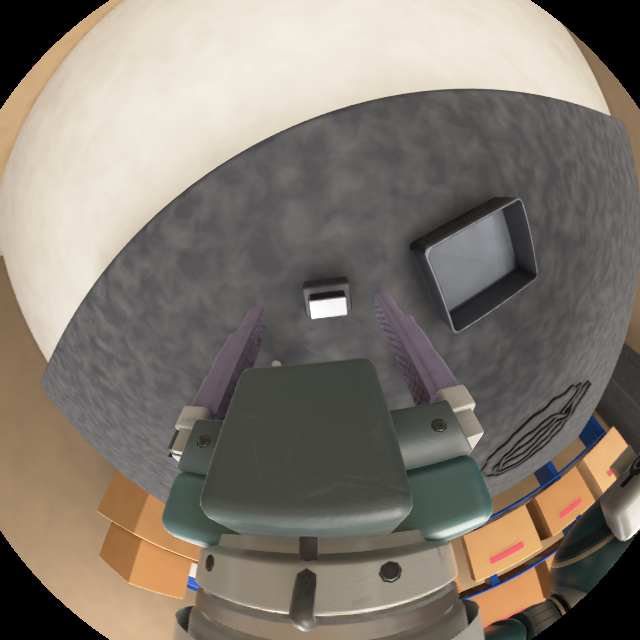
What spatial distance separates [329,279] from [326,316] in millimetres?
56

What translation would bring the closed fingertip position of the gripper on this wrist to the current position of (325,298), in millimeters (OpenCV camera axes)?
(6, -16, 85)

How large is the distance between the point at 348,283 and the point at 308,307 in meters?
0.057

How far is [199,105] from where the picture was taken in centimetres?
66.1

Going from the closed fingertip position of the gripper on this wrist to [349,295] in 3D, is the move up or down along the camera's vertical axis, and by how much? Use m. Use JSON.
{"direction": "up", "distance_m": 0.022}

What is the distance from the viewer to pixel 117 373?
387mm

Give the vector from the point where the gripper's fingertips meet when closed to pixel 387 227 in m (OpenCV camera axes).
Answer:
(0.087, -0.111, 0.103)

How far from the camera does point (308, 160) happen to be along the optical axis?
235 millimetres

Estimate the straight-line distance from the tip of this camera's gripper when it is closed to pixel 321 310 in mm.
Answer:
90

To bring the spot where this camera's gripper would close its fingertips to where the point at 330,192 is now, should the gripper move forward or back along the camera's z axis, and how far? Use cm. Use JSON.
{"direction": "forward", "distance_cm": 8.5}

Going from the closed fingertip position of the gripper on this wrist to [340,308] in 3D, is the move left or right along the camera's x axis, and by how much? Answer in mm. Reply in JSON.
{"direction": "right", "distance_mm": 23}

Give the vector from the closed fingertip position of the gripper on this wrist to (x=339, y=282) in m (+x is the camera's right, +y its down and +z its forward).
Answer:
(0.024, -0.038, 0.106)

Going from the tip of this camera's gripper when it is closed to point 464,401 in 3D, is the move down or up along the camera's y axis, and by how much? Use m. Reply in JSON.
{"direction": "down", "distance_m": 0.036}

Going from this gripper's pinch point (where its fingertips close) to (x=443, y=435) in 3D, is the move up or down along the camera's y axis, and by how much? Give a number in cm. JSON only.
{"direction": "down", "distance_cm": 3.8}

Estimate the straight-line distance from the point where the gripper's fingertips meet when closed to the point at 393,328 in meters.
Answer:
0.063

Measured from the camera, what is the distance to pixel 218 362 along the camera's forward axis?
0.108 m

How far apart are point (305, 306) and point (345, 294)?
0.054 metres

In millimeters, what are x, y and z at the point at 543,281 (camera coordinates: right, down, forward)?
(432, -74, 293)

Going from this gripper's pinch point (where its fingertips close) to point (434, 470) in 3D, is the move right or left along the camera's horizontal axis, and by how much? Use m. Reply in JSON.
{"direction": "right", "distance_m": 0.027}

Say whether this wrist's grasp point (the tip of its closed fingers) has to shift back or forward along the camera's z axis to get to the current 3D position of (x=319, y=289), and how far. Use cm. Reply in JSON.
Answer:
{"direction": "forward", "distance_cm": 10.6}
